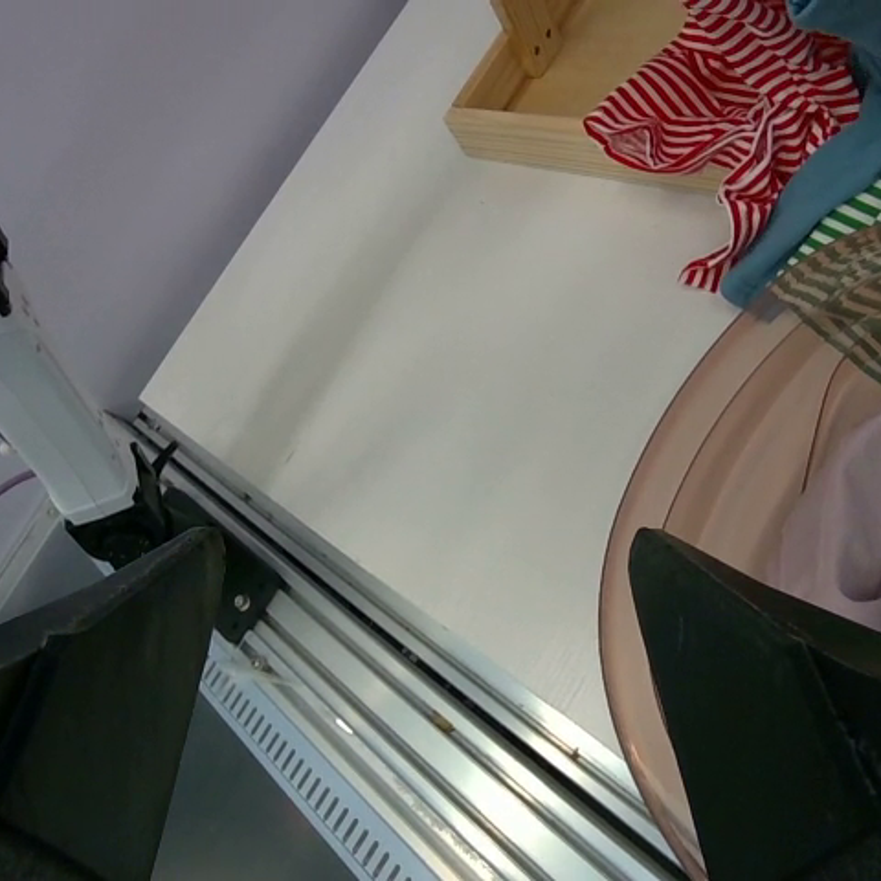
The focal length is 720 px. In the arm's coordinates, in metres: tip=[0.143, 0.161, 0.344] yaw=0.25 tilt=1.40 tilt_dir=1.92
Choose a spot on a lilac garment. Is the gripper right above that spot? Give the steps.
Lilac garment: pixel (872, 522)
Going straight down, the gripper lands at: (734, 730)
Gap right in the picture ≈ 0.093 m
Gap up in the picture ≈ 0.078 m
Picture right, in the arm's axes = (cos(yaw), sin(yaw)) = (cos(0.25), sin(0.25)) = (0.969, 0.247)
Picture up, in the arm's axes = (-sin(yaw), cos(yaw)) = (-0.247, 0.969)
Move = gap right × picture right + gap up × picture up = 0.093 × (0.969, 0.247) + 0.078 × (-0.247, 0.969) = (0.071, 0.099) m
Goal = tip + move = (0.143, 0.161) + (0.071, 0.099) = (0.214, 0.260) m
Distance to move = √(0.071² + 0.099²) = 0.122 m
Lined up (within 0.02 m)? 0.122 ≥ 0.02, so no
